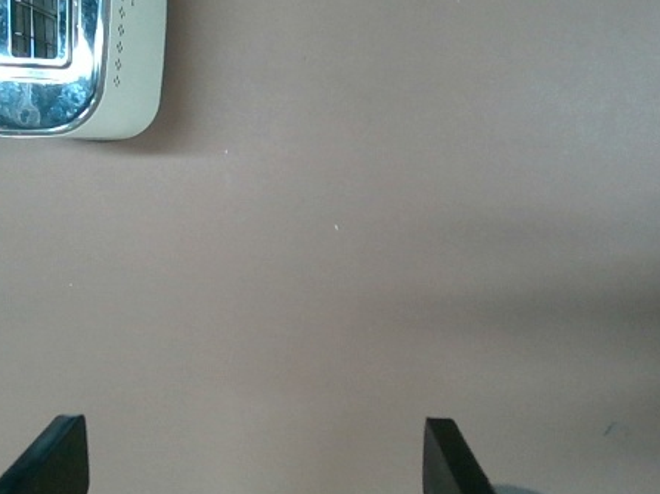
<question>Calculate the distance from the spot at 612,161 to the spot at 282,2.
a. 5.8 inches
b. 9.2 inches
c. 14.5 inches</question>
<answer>c</answer>
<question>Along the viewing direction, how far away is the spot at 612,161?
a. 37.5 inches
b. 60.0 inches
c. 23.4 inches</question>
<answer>c</answer>
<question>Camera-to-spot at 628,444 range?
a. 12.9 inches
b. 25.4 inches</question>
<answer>b</answer>
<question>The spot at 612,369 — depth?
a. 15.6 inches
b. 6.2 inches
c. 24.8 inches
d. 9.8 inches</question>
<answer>c</answer>
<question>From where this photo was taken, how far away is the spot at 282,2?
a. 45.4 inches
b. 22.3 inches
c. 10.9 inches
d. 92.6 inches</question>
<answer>b</answer>
